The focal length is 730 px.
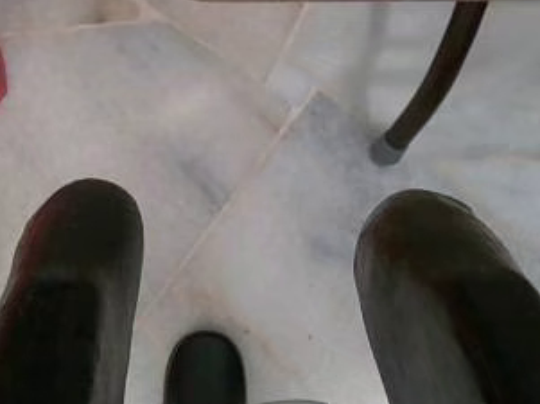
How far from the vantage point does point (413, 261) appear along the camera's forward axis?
0.089 m

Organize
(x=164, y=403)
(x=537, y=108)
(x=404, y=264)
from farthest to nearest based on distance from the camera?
(x=537, y=108)
(x=164, y=403)
(x=404, y=264)

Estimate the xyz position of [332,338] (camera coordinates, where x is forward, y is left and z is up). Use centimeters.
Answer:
(65.6, -5.4, -12.1)

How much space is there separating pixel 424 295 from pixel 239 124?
0.585 m

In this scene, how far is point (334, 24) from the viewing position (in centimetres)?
67.8

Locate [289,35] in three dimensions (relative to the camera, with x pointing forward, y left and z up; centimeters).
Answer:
(67.2, -1.6, 15.2)

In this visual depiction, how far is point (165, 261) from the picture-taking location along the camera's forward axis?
25.29 inches

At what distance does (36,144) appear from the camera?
0.635 m

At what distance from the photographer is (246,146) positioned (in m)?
0.660

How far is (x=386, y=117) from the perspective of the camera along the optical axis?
2.225 feet

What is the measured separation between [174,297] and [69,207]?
555 mm

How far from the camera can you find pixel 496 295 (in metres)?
0.077

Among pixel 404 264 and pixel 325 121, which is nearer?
pixel 404 264

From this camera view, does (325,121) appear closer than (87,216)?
No

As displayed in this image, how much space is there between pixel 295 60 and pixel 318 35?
0.105 ft

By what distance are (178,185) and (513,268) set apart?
576 millimetres

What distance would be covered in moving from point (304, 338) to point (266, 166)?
157 mm

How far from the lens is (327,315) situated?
2.156 feet

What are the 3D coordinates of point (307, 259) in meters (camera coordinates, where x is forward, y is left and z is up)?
(0.659, -0.032, -0.051)

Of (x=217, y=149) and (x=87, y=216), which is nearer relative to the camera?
(x=87, y=216)

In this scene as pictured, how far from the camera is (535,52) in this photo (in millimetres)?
703

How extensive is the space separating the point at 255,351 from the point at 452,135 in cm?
26.5

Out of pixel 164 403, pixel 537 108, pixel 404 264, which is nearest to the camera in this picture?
pixel 404 264
